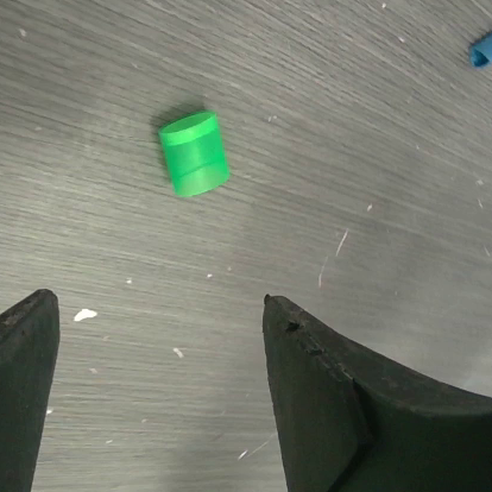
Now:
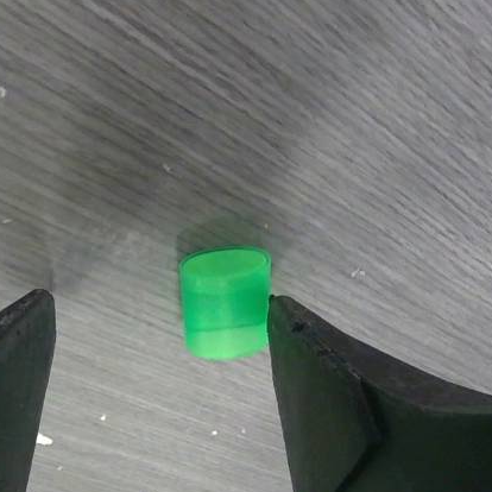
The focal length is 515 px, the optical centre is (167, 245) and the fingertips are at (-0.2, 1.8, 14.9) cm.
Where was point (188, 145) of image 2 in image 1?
[145, 47]
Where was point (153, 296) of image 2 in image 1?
[144, 166]
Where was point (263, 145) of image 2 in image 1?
[190, 37]
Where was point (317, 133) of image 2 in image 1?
[221, 21]
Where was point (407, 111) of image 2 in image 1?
out of view
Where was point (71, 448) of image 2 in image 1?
[111, 316]
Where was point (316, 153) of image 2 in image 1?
[224, 36]
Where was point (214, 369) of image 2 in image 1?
[197, 217]
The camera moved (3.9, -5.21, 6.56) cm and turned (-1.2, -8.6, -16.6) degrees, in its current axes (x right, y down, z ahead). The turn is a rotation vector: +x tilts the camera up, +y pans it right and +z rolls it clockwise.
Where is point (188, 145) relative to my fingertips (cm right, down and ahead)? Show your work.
Match in image 1: (145, 47)
Lens distortion: small
Corrected for the turn = (145, 47) rotated by (1.2, 8.6, 16.6) degrees = (282, 45)
Parallax in y = 45 - 145 = -100 px
Pixels from centre = 45 - 245 = -200 px
Depth = (focal length · move down - pixels from centre · move ahead) / parallax = (515 · (-5.21) - (-200) · 6.56) / (-100) = (-2683.15 - (-1312)) / (-100) = -1371.15 / (-100) = 13.7 cm
Right of the camera = (x - centre x) · depth / focal length = (188 - 167) · 13.7 / 515 = 0.6 cm
Down from the camera = (y - centre y) · depth / focal length = (145 - 245) · 13.7 / 515 = -2.7 cm
Offset = (right, down, depth) - fingertips = (0.6, -2.7, 13.7) - (-0.2, 1.8, 14.9) = (0.8, -4.5, -1.2) cm
Between the fingers? no
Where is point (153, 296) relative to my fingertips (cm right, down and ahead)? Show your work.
Match in image 1: (144, 166)
Lens distortion: small
Corrected for the turn = (144, 166) rotated by (1.2, 8.6, 16.6) degrees = (246, 162)
Parallax in y = 162 - 296 = -134 px
Pixels from centre = 162 - 245 = -83 px
Depth = (focal length · move down - pixels from centre · move ahead) / parallax = (515 · (-5.21) - (-83) · 6.56) / (-134) = (-2683.15 - (-544.48)) / (-134) = -2138.67 / (-134) = 16.0 cm
Right of the camera = (x - centre x) · depth / focal length = (153 - 167) · 16.0 / 515 = -0.4 cm
Down from the camera = (y - centre y) · depth / focal length = (296 - 245) · 16.0 / 515 = 1.6 cm
Offset = (right, down, depth) - fingertips = (-0.4, 1.6, 16.0) - (-0.2, 1.8, 14.9) = (-0.2, -0.2, 1.1) cm
Between the fingers? maybe
